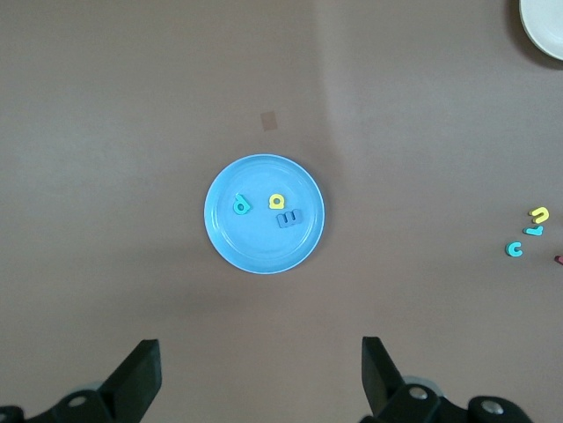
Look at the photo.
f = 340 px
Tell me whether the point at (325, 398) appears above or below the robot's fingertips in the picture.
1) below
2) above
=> 1
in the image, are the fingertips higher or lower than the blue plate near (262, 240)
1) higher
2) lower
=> 2
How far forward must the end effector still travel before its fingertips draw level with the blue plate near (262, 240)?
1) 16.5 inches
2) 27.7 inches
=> 1
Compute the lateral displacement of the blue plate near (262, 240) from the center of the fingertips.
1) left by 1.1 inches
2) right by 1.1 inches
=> 1
